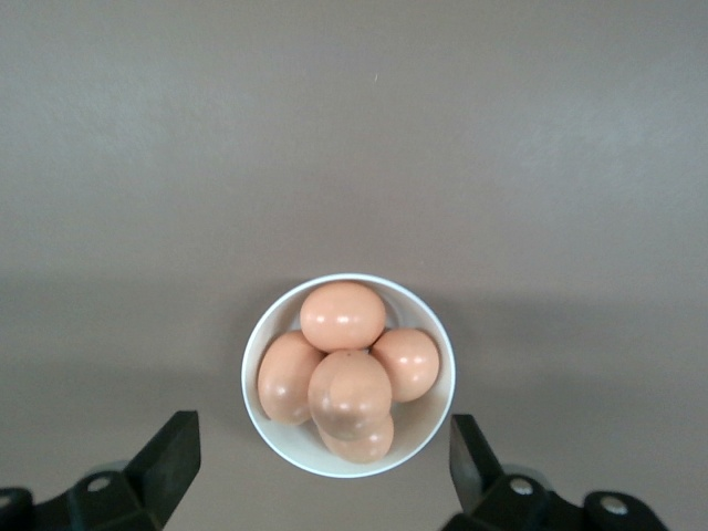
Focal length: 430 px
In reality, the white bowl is 119mm wide.
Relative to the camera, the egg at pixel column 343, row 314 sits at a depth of 233mm.
